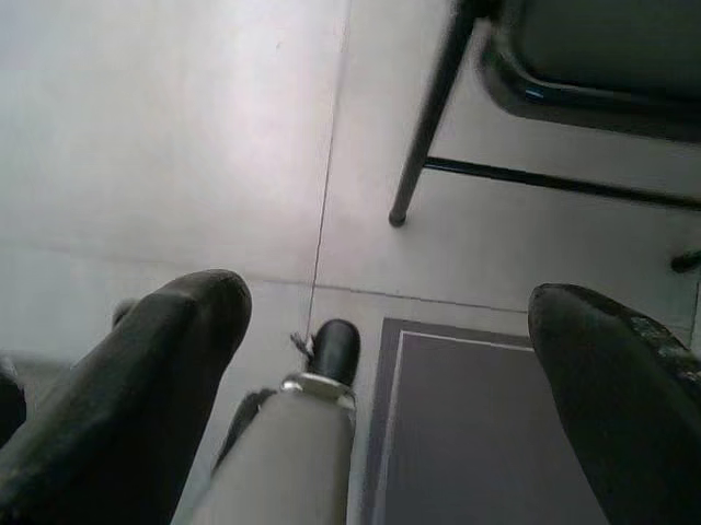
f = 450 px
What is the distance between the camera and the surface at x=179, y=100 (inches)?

Roughly 25.7 in from the viewpoint.

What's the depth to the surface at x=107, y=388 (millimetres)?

It's roughly 57 mm from the lens.

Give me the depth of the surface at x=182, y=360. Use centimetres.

I'd estimate 6.9 cm.

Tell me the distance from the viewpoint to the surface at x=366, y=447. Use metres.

Roughly 0.639 m.

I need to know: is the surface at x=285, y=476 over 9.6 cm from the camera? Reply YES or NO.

YES

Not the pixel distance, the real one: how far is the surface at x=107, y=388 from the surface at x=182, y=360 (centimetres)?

Around 1.3 cm.

